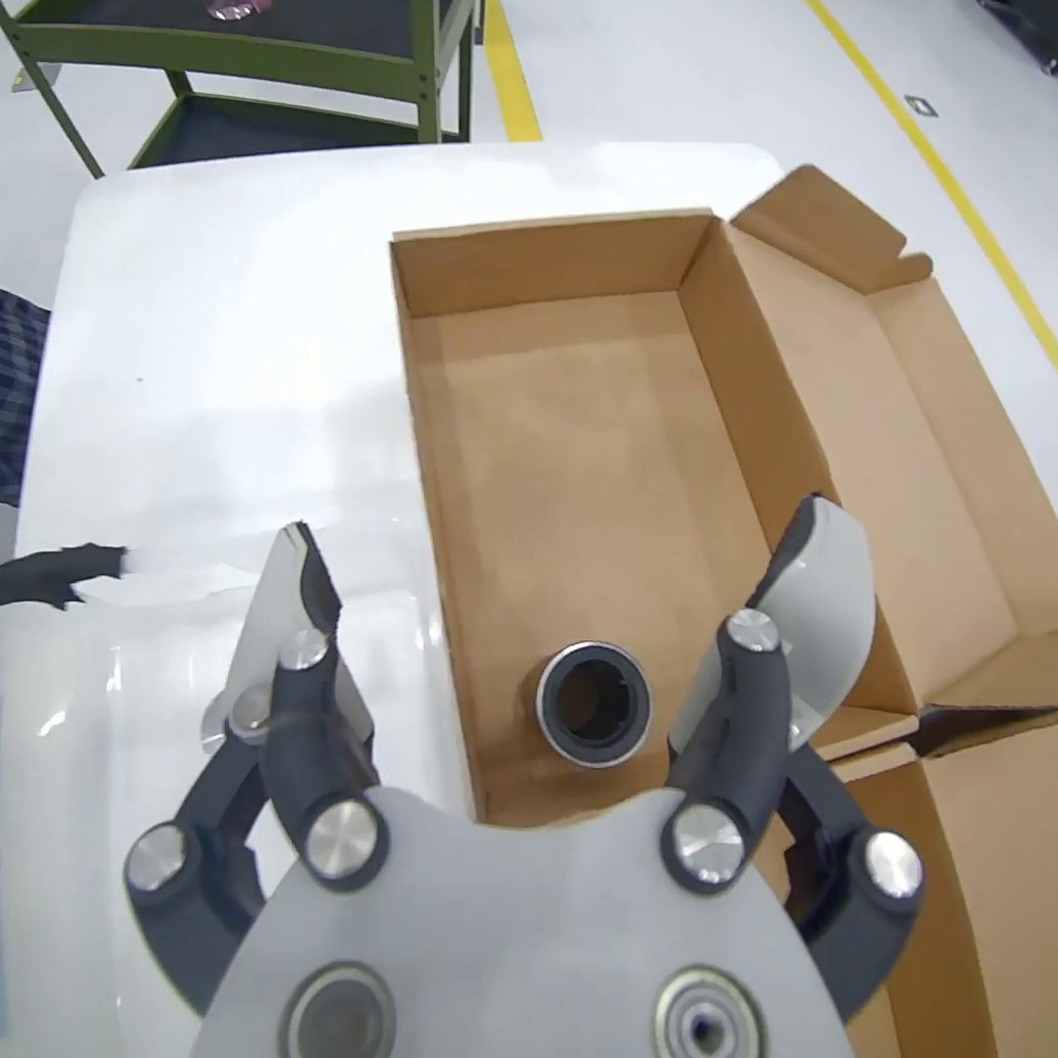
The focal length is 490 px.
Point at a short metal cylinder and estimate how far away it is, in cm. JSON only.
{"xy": [588, 694], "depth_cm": 24.5}
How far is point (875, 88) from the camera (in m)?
1.547
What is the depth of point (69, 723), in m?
0.237
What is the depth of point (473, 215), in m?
0.375
